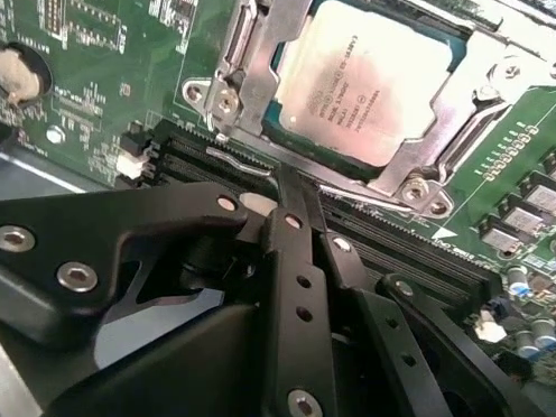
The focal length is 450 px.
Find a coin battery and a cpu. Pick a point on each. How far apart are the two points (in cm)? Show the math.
Coin battery: pixel (19, 70), depth ≈ 16.3 cm
Cpu: pixel (365, 82), depth ≈ 12.9 cm
Difference in the image plane ≈ 12.1 cm
Depth difference = 16.3 - 12.9 = 3.4 cm
Total distance = √(difference in the image plane² + depth difference²) = √(12.1² + 3.4²) = 12.6 cm
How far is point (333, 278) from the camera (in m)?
0.113
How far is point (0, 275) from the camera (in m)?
0.067
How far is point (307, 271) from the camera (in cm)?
10.0
